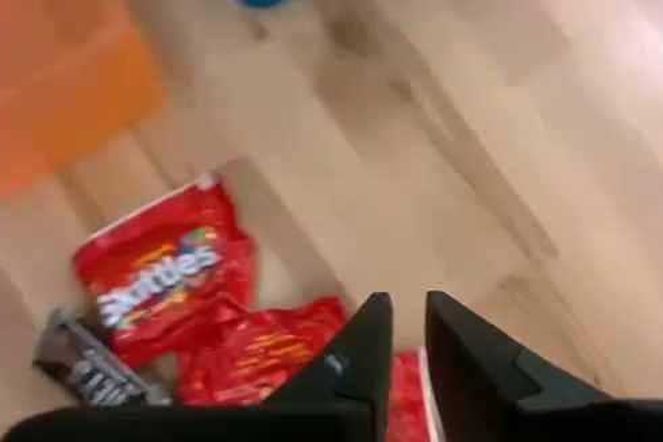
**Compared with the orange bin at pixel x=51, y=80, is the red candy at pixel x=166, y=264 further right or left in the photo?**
right

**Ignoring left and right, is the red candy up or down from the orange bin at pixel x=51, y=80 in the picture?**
down

